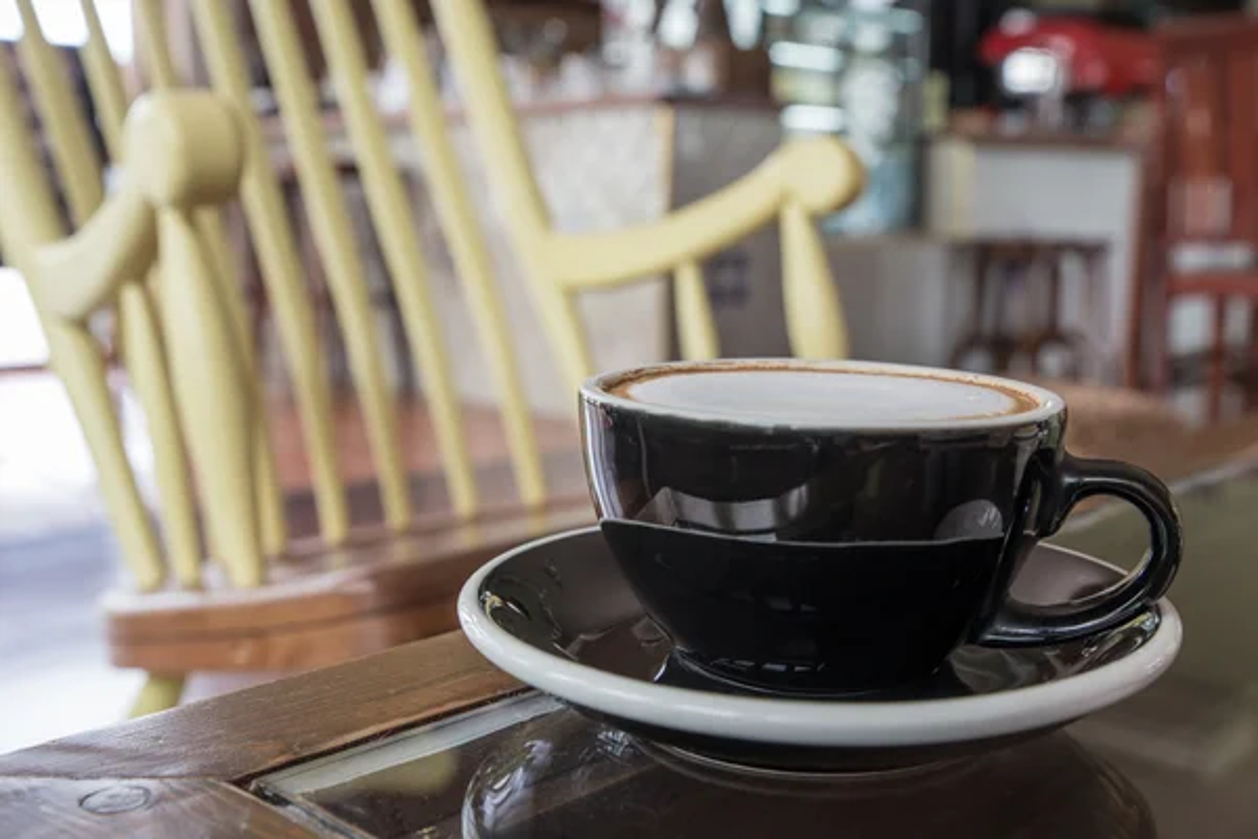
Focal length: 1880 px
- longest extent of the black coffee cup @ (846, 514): 13 cm.
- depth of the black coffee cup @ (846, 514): 40 cm.
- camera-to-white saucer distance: 37 cm.
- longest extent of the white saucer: 14 cm.
